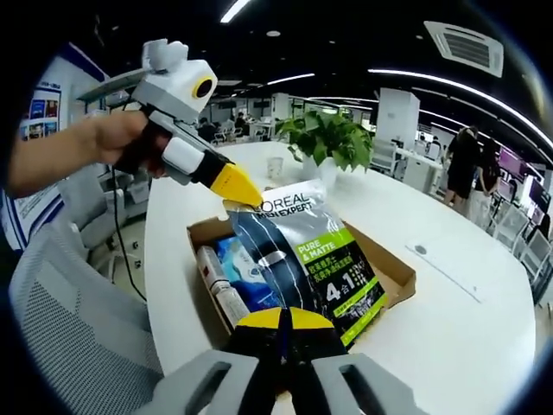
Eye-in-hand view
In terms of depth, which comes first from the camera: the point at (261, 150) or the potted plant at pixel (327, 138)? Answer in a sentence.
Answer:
Of the point at (261, 150) and the potted plant at pixel (327, 138), nearest the camera position is the potted plant at pixel (327, 138).
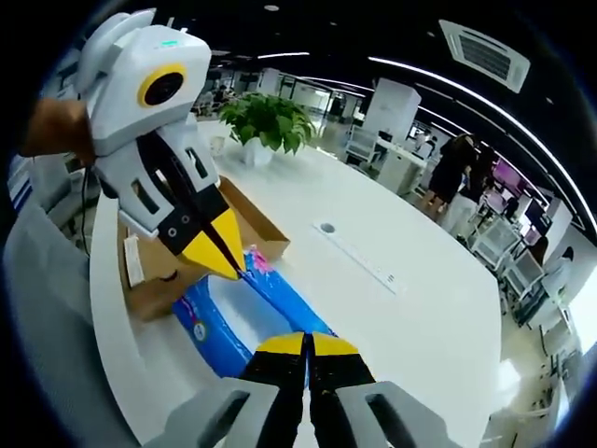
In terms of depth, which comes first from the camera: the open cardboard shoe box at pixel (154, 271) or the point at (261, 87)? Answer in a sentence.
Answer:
Of the open cardboard shoe box at pixel (154, 271) and the point at (261, 87), nearest the camera position is the open cardboard shoe box at pixel (154, 271).
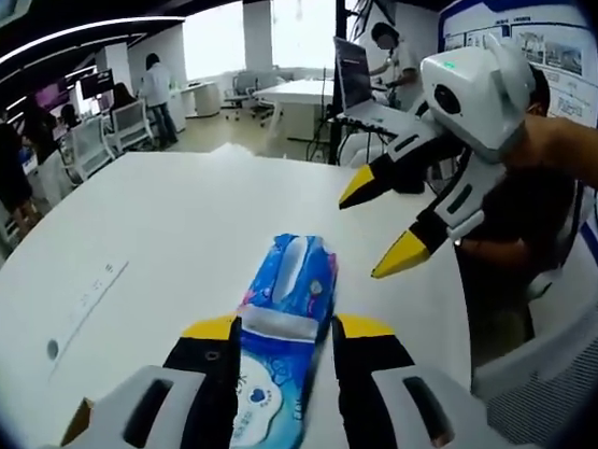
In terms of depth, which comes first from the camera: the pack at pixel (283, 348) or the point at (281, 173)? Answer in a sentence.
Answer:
Of the pack at pixel (283, 348) and the point at (281, 173), nearest the camera position is the pack at pixel (283, 348).
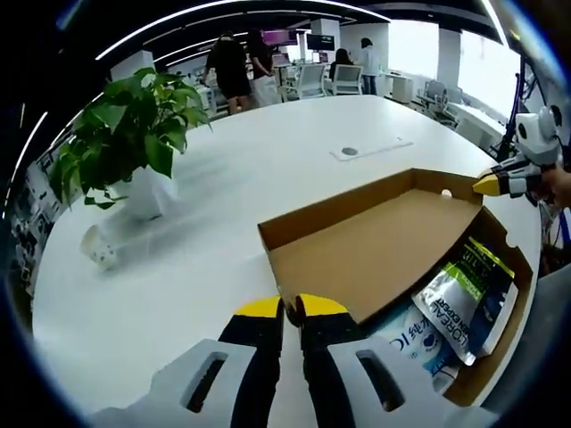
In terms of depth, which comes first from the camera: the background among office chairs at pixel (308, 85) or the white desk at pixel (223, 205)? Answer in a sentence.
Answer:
Of the background among office chairs at pixel (308, 85) and the white desk at pixel (223, 205), nearest the camera position is the white desk.
